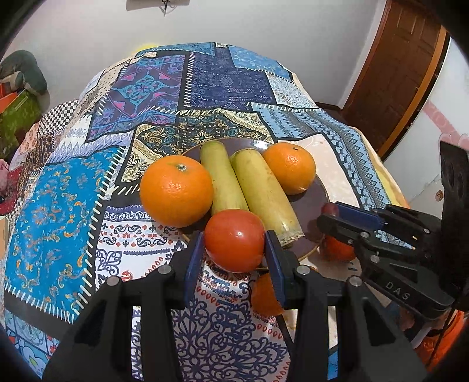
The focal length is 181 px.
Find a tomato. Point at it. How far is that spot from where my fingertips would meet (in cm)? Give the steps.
Where the fingertips would meet: at (235, 236), depth ≈ 13.1 cm
Tomato: at (235, 240), depth ≈ 10.5 cm
Forward = object depth − fingertip depth = 10.5 − 13.1 = -2.6 cm
Right of the fingertips ≈ 0.0 cm
Down from the fingertips ≈ -0.5 cm
Straight-line distance = √(forward² + right² + down²) = √((-2.6)² + 0.0² + (-0.5)²) = 2.6 cm
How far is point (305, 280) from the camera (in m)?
0.067
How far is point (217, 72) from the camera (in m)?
0.389
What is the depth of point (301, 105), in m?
0.409
